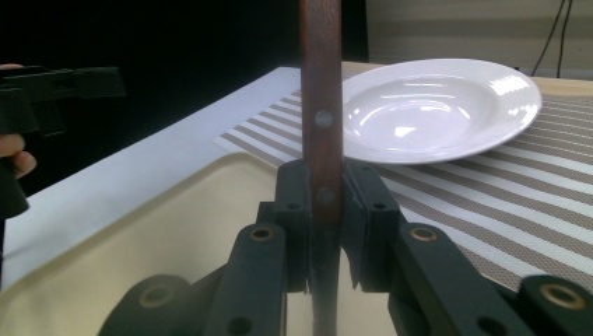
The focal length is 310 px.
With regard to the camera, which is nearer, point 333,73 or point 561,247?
point 333,73

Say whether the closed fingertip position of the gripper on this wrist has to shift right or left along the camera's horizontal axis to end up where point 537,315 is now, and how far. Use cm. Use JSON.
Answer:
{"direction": "right", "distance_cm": 3.3}

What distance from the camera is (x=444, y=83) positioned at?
342mm

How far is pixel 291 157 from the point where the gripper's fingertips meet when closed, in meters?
0.227

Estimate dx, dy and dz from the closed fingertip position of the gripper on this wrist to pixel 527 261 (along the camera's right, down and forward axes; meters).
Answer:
(0.131, 0.050, 0.069)

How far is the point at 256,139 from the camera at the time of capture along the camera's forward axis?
0.393m

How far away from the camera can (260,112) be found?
457 millimetres

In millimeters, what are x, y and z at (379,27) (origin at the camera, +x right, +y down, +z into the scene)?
(409, -685, 1479)

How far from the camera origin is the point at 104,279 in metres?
0.255

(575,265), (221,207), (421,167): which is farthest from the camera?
(221,207)

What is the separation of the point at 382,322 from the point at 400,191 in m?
0.113

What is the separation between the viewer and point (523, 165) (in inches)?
9.53

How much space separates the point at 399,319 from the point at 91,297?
0.263 meters

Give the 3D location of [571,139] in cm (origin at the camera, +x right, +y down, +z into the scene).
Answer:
(23.0, -2.4, 25.2)

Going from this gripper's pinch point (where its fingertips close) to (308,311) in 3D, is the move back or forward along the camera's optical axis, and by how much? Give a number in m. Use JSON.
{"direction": "forward", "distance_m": 0.077}

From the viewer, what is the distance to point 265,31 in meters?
0.915

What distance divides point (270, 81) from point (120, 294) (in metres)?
0.421

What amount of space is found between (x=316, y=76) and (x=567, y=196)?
8.80 inches

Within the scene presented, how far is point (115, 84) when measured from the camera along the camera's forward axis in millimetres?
246

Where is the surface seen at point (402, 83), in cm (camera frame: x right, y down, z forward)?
(13.0, -10.3, 37.1)

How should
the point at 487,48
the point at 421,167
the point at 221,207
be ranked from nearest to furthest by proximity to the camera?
the point at 421,167, the point at 221,207, the point at 487,48

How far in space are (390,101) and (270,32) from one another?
0.683 metres

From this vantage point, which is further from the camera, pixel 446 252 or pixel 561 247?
pixel 561 247

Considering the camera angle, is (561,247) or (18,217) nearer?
(561,247)

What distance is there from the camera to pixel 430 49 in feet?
4.541

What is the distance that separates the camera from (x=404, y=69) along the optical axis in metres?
0.379

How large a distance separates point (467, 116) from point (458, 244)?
0.512 feet
